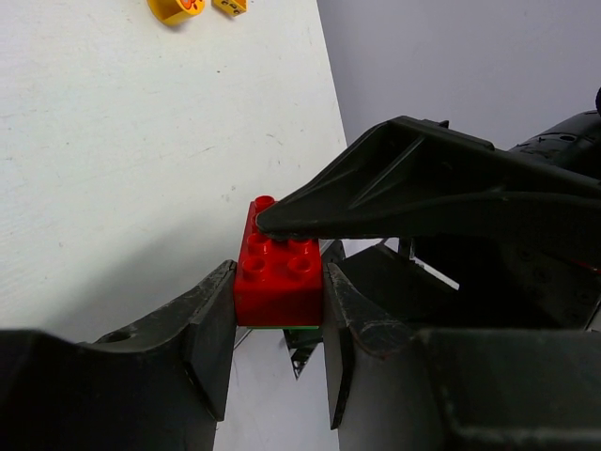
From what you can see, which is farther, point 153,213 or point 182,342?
point 153,213

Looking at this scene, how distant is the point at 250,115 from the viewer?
0.44 m

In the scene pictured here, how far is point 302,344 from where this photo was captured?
1.711 ft

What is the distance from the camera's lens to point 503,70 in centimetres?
56.9

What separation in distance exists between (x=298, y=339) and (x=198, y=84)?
0.35 m

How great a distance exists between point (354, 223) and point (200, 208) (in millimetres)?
257

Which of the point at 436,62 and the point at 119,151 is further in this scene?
the point at 436,62

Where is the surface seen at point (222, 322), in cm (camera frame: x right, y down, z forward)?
(-2.1, 2.8, 11.0)

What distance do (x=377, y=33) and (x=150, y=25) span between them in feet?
1.42

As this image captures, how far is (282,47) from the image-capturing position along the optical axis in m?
0.50

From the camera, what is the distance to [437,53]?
1.963 ft

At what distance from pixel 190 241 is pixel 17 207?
14.6cm

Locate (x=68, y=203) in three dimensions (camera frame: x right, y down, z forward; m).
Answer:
(-0.160, -0.018, 0.259)

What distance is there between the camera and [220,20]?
397 mm

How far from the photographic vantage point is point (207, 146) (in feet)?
1.24

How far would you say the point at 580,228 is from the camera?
0.11m

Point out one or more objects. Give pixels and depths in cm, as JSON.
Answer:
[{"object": "red brick", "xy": [279, 277], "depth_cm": 13.1}]

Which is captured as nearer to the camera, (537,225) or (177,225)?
(537,225)
